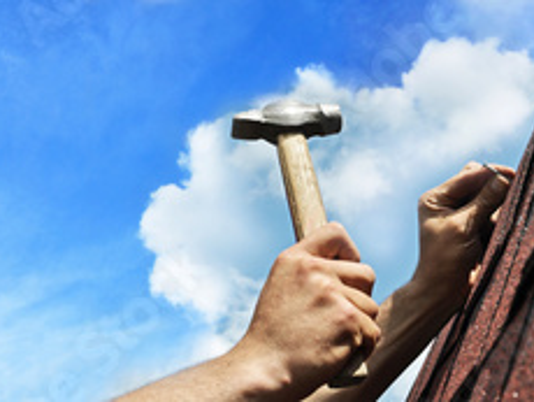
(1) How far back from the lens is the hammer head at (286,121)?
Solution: 112.6cm.
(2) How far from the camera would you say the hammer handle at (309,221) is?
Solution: Its depth is about 104.6cm.
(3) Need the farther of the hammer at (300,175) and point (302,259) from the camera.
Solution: The hammer at (300,175) lies farther out.
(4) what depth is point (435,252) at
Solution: 102.3cm from the camera.
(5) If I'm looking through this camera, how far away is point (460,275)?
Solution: Looks like 102.8cm.
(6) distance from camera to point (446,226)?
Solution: 101.1cm, roughly.
